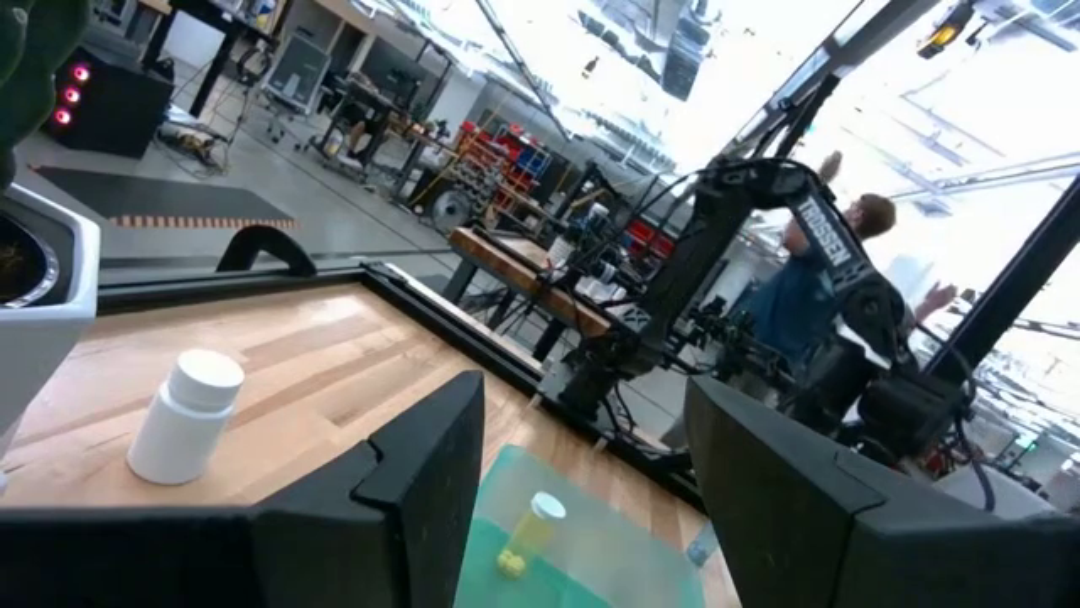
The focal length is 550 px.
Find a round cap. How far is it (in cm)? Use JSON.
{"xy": [208, 374], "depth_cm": 30.9}
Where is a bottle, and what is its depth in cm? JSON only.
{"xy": [189, 414], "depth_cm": 30.4}
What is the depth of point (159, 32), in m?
3.360
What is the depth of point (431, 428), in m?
0.079
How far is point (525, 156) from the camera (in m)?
4.663
